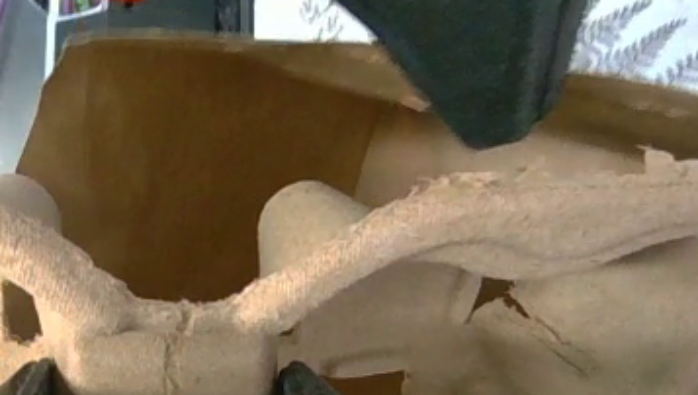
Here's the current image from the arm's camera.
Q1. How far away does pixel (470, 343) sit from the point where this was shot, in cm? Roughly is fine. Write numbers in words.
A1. Seventeen centimetres.

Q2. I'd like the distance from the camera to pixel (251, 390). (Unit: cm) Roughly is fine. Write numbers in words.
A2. Twelve centimetres.

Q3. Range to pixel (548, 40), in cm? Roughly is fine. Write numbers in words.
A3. Thirteen centimetres.

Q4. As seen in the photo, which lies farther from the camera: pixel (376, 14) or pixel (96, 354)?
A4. Pixel (376, 14).

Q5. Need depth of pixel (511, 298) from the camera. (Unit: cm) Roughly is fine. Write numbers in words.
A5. Seventeen centimetres.

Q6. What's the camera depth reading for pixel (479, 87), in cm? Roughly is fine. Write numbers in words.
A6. Fourteen centimetres.

